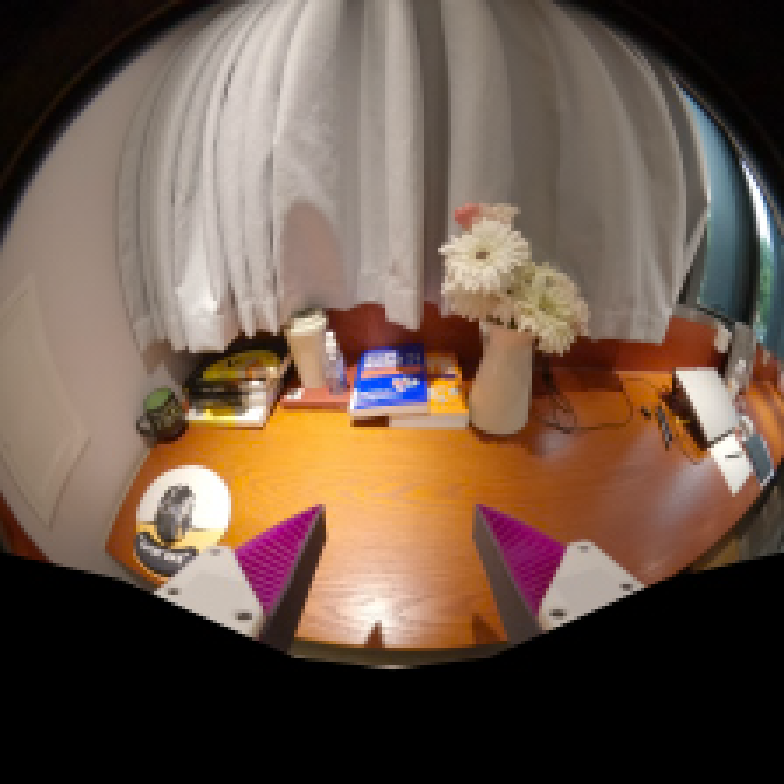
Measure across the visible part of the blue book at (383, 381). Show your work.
True size ≈ 14.1 cm
Opposite edges: (356, 383), (426, 378)
Apparent size = sqrt((426 - 356)^2 + (383 - 378)^2) = 70 px
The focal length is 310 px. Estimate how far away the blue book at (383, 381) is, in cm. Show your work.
Depth = focal length * true size / apparent size = 310 * 14.1 / 70 = 62.4 cm
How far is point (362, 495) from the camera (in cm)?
46.6
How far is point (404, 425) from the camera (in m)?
0.579
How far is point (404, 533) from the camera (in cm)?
40.9
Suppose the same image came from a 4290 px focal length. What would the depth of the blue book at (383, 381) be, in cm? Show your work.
Depth = focal length * true size / apparent size = 4290 * 14.1 / 70 = 864.1 cm
